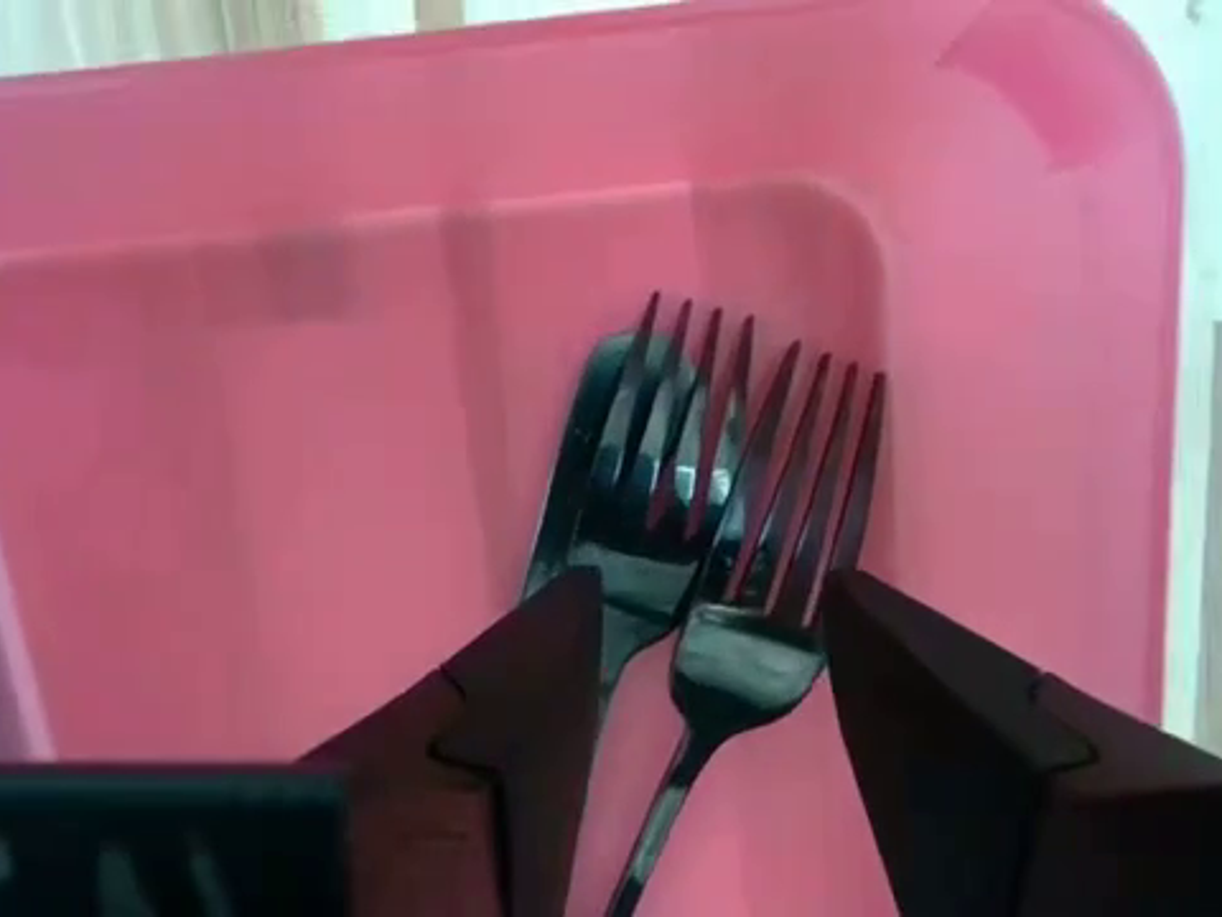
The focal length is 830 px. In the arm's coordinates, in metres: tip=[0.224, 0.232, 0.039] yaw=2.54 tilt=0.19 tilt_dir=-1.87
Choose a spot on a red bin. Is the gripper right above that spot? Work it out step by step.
Red bin: pixel (199, 383)
Where the gripper would land: (712, 537)
Error right in the picture ~ -0.090 m
Error up in the picture ~ 0.025 m
Picture right, in the arm's axes = (cos(yaw), sin(yaw)) = (cos(2.54), sin(2.54)) = (-0.824, 0.566)
Picture up, in the arm's axes = (-sin(yaw), cos(yaw)) = (-0.566, -0.824)
Move = error right * picture right + error up * picture up = -0.090 * (-0.824, 0.566) + 0.025 * (-0.566, -0.824) = (0.060, -0.072) m
New position = tip + move = (0.224, 0.232) + (0.060, -0.072) = (0.284, 0.160) m
Distance to move = sqrt(0.060**2 + (-0.072)**2) = 0.094 m
Lined up (within 0.02 m)? 0.094 >= 0.02, so no
